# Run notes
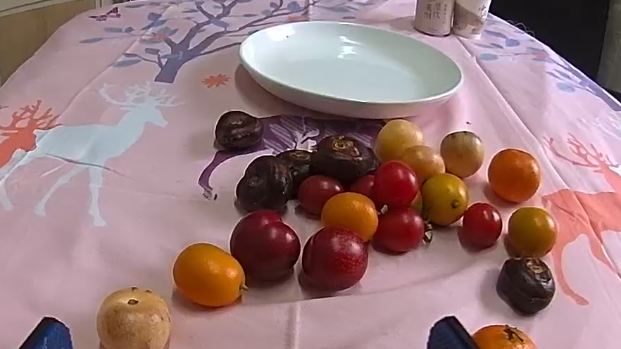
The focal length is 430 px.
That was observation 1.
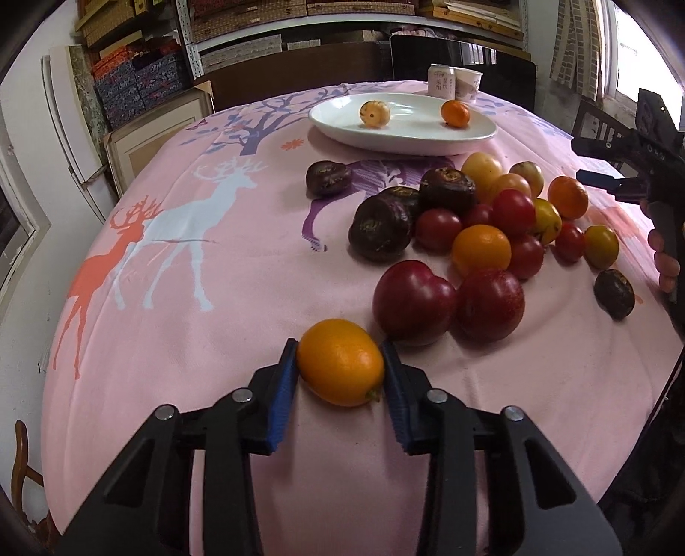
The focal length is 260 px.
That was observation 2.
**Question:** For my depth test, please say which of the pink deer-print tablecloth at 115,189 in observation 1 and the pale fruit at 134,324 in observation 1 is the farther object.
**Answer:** The pink deer-print tablecloth.

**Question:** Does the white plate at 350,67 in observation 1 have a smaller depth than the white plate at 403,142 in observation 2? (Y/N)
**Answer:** N.

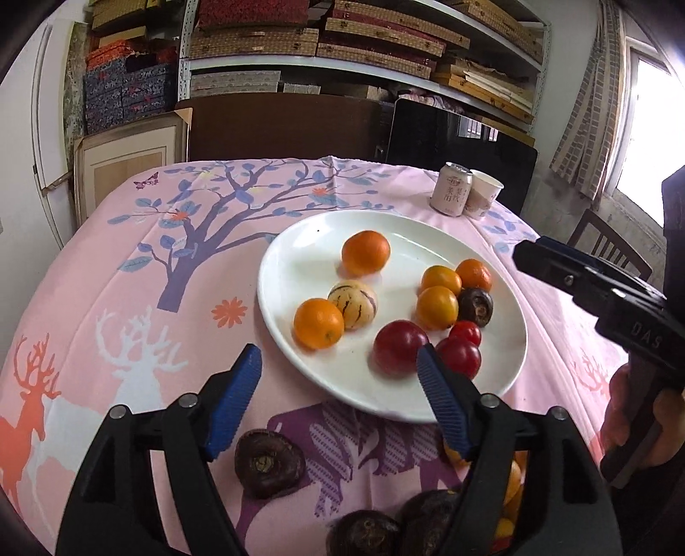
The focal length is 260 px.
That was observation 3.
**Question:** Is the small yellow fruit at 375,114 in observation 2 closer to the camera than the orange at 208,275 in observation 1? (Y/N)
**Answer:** N.

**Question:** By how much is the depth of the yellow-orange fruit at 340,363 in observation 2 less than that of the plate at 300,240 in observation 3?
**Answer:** 6.6 inches.

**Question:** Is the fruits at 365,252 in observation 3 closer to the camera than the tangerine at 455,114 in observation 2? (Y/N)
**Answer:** Y.

